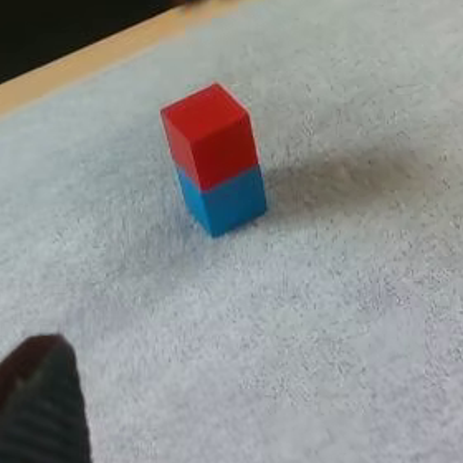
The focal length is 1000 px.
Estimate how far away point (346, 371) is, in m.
0.522
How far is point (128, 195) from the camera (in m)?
0.654
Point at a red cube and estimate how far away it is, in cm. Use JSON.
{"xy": [210, 133], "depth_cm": 56.8}
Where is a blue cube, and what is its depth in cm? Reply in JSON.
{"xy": [227, 200], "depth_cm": 60.1}
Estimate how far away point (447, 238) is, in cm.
58.5
